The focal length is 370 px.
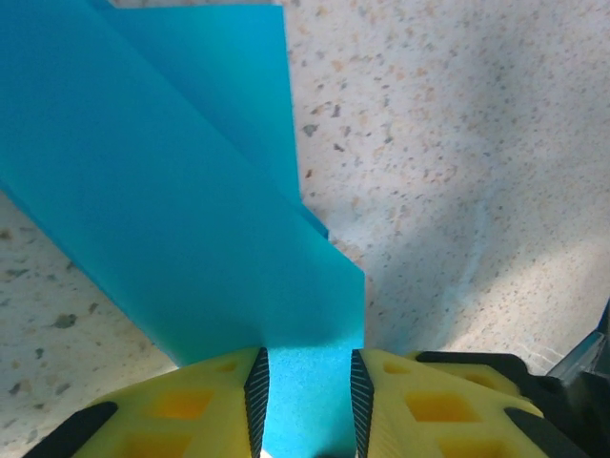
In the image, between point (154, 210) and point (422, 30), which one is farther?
point (422, 30)

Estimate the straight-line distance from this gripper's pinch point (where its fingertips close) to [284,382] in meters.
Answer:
0.017

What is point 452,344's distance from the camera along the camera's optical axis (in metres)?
0.201

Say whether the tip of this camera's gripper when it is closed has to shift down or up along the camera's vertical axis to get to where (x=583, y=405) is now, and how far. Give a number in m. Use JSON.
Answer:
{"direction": "down", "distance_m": 0.024}

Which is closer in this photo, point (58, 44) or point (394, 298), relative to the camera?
point (58, 44)

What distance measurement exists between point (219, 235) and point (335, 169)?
0.135 feet

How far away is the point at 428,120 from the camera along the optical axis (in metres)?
0.126

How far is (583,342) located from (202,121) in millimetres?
544

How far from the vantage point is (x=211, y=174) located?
0.259ft

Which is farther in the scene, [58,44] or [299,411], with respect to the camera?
[299,411]

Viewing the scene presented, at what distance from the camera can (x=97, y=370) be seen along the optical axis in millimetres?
83

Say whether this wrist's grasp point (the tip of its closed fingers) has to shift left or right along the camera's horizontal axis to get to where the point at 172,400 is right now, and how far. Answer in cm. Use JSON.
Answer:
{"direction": "left", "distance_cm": 2.6}

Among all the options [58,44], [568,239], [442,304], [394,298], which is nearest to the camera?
[58,44]

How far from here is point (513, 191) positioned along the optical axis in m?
0.185

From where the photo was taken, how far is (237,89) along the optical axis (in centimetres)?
8.2

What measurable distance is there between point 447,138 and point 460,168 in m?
0.018

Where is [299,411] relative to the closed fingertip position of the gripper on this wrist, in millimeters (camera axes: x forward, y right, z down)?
(20, -3, 22)

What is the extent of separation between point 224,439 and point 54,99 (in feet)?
0.201

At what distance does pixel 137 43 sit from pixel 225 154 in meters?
0.026

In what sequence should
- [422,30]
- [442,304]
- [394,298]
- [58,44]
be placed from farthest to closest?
[442,304]
[394,298]
[422,30]
[58,44]

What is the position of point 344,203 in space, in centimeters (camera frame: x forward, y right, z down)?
(11.4, 1.2, -0.8)

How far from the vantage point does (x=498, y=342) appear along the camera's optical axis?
24.5cm

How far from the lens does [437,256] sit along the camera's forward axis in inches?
6.30

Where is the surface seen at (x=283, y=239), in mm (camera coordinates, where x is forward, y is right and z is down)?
(90, -5, 3)

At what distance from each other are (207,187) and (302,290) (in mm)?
36

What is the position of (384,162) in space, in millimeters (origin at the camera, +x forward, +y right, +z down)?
(120, 26, -21)

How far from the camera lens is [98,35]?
0.203 ft
